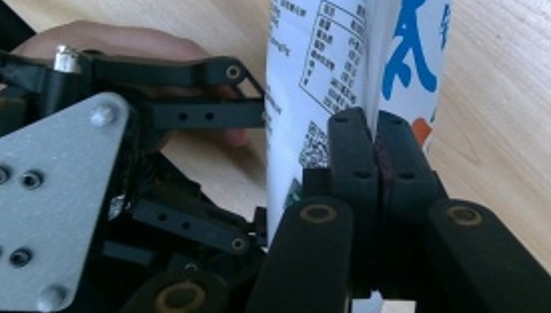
Q: How far away from the viewer does pixel (139,165) sit?
A) 4.9 inches B) 7.1 inches
A: B
Q: Depth check: is pixel (179,19) in front of pixel (533,289) from the camera's point of view?
A) No B) Yes
A: A
Q: how much further is pixel (95,115) than pixel (401,167) from the cam
A) 2.3 inches B) 1.4 inches C) 3.6 inches D) 5.8 inches
A: A
Q: How far is pixel (67,111) from me, looking through this camera?
A) 3.7 inches B) 5.3 inches
A: B
Q: how far away is pixel (95,115) from pixel (533,289)
A) 8.1 inches B) 5.0 inches
A: B
Q: What's the distance between pixel (179,19) and pixel (139,165)?
A) 11.2 inches B) 5.3 inches
A: B
Q: What's the z-distance of pixel (47,163) from the camera?
A) 5.2 inches B) 11.3 inches
A: A
Q: How far off is pixel (47,163) from pixel (401,167)?
A) 4.0 inches B) 8.0 inches
A: A
